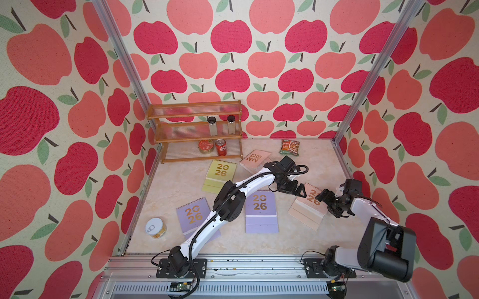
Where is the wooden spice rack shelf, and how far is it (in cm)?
(207, 131), 100.8 cm
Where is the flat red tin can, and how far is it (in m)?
(205, 146), 1.128 m
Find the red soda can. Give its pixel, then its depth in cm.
(220, 143), 104.7 cm
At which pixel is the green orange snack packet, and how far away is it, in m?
(287, 147), 1.159 m
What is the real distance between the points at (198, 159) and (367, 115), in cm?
98.0
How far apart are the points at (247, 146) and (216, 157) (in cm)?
21.3
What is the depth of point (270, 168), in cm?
76.3
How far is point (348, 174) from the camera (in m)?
1.099
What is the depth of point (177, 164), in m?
1.101
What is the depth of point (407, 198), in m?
0.743
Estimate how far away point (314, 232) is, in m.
0.846
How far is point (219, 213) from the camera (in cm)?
66.9
